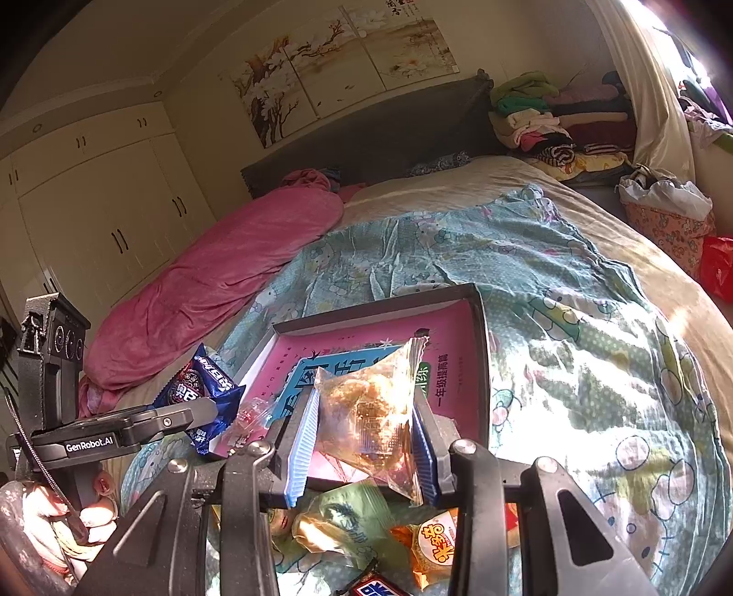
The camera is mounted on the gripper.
* **proximity winner the point at column 216, row 100 vs the point at column 553, row 474:** The point at column 553, row 474.
* **depth at the point at column 449, row 198:** 32 inches.
* **proximity winner the point at column 281, row 158 vs the point at column 375, row 417:** The point at column 375, row 417.
* **estimated depth of the point at column 570, row 370:** 7 inches.
* **depth of the point at column 525, row 416:** 7 inches.
* **line length the point at column 375, row 417 to the point at column 281, row 158:** 100 inches.
